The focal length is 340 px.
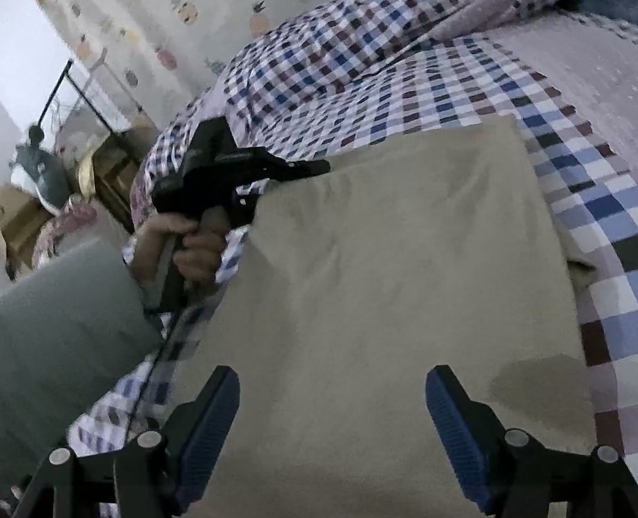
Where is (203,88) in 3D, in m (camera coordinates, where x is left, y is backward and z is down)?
(0.538, -1.357, -0.790)

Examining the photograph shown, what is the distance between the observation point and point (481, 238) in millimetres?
191

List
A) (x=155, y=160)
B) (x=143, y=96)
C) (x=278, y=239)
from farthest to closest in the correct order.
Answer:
(x=143, y=96), (x=155, y=160), (x=278, y=239)

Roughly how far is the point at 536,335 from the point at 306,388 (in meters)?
0.134

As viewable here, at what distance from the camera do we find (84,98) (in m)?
1.388

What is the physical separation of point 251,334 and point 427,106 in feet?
1.312

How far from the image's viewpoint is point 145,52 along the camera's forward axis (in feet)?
4.047

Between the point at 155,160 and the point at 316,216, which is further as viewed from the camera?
the point at 155,160

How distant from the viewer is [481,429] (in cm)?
7.3

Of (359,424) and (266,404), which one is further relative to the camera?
(266,404)

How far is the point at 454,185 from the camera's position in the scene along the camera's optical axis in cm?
24.2

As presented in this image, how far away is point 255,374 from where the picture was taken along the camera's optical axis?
0.228m

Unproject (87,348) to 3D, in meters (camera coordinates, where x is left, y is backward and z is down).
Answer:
(0.192, -0.223, 0.069)

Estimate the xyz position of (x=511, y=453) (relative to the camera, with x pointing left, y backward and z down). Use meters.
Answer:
(-0.045, -0.061, 0.045)

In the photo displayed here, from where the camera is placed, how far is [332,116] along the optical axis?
668 mm

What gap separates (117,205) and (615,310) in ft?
6.004

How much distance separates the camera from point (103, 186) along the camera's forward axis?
142.6 cm

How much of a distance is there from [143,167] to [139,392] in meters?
1.042

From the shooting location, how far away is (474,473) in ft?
0.208

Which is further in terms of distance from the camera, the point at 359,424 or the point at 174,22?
the point at 174,22

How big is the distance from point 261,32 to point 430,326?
1.397 m

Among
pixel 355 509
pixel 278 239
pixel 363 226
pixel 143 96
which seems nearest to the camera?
pixel 355 509

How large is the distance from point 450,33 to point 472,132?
55.2 centimetres
